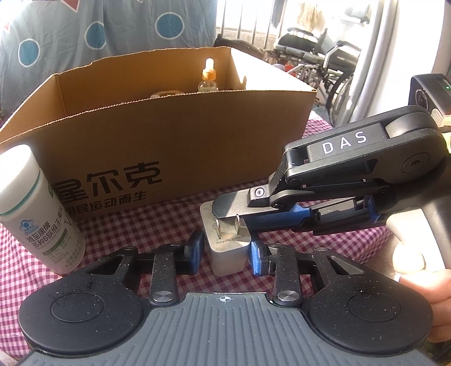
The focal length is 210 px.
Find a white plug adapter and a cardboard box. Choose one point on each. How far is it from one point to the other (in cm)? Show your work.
White plug adapter: pixel (227, 239), depth ≈ 11.9 cm
Cardboard box: pixel (175, 132), depth ≈ 14.8 cm
Gap in the image plane ≈ 8.0 cm
Depth gap = 14.8 − 11.9 = 2.9 cm
Straight-line distance = √(gap in the image plane² + depth gap²) = √(8.0² + 2.9²) = 8.5 cm
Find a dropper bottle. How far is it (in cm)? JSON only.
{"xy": [208, 75], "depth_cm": 26.9}
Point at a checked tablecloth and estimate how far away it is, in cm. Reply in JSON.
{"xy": [168, 213], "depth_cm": 18.6}
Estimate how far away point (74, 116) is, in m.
0.103
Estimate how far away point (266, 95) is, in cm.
15.4
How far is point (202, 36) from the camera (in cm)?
121.4
